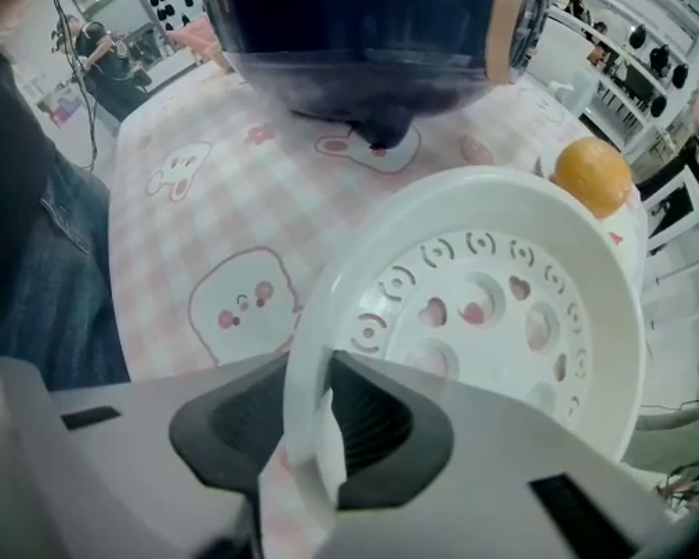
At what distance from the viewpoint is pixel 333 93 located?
10.7 cm

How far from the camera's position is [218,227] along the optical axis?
14.5 centimetres

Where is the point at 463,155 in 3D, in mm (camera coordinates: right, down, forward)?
(105, -106, 157)

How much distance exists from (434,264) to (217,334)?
15.5cm

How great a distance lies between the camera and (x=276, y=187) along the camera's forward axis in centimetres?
15.3

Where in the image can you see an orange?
(596, 177)

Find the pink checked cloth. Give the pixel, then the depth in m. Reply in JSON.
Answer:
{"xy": [239, 199], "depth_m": 0.151}

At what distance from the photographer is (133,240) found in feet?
0.474

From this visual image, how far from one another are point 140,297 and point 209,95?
315mm

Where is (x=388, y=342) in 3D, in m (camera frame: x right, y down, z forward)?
(0.025, 0.041, 0.133)

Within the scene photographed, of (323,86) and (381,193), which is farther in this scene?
(381,193)

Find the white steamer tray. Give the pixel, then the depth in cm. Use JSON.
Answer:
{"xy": [486, 304], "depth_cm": 14.1}

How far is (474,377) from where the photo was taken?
132 millimetres

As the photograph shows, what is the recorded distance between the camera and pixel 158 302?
13.0 cm

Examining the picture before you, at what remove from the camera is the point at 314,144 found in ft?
0.536

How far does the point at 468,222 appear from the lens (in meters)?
0.136

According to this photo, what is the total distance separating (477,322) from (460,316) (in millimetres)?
14

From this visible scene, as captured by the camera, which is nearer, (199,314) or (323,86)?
(323,86)

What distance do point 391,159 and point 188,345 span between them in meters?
0.216

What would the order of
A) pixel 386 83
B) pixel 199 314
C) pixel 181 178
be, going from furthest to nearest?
pixel 181 178, pixel 199 314, pixel 386 83
